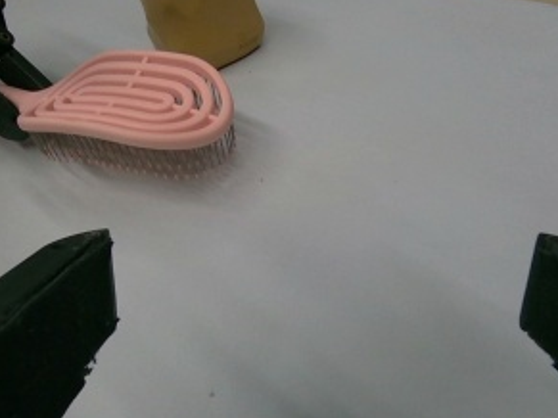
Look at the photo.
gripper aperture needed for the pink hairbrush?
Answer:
~2.7 inches
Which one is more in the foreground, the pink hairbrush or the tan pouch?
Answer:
The pink hairbrush
